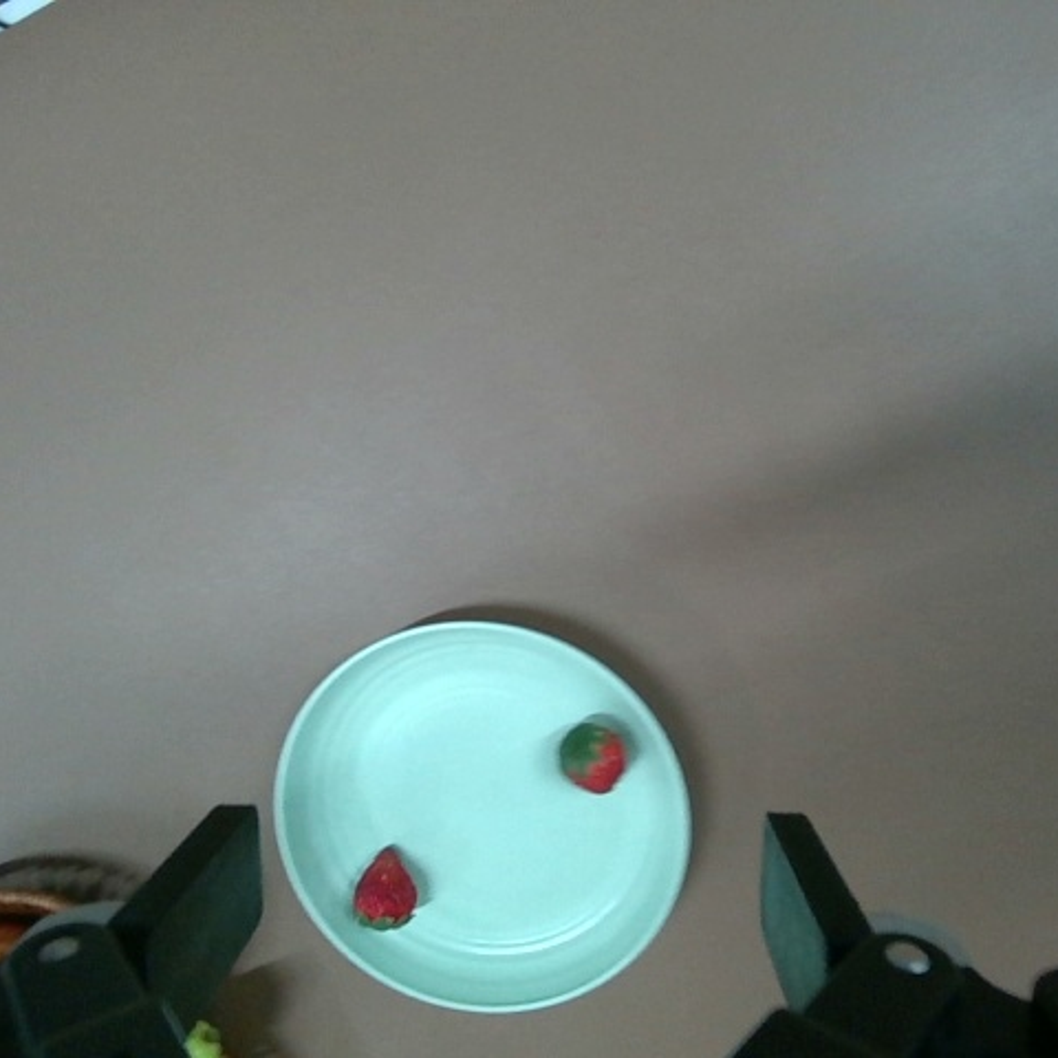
Q1. How far should the jaws open to grab the strawberry at [386, 893]?
A1. 0.030 m

